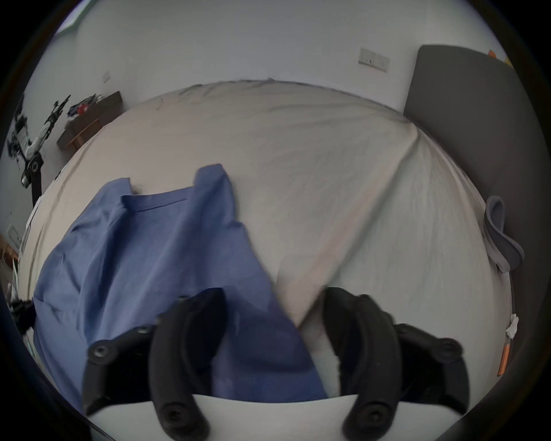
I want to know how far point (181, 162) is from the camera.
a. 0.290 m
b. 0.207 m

b

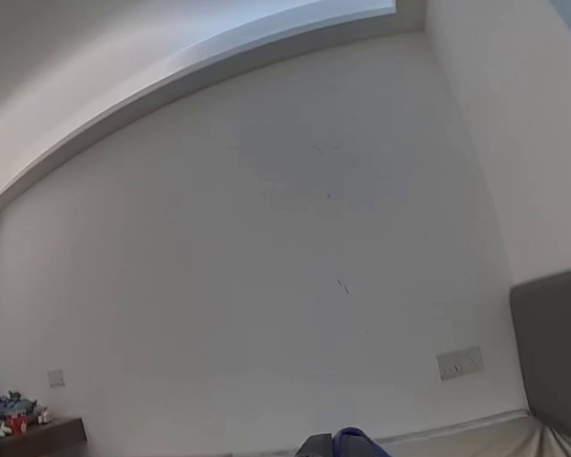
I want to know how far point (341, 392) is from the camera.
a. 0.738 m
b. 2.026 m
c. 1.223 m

c

